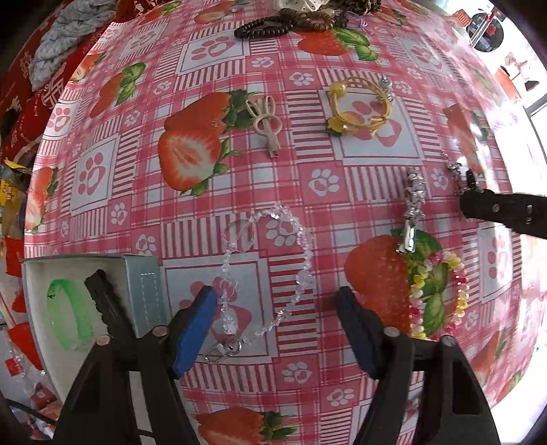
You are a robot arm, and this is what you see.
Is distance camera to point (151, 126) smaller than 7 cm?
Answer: no
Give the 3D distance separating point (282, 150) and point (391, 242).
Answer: 9.3 cm
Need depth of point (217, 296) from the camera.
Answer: 12.4 cm
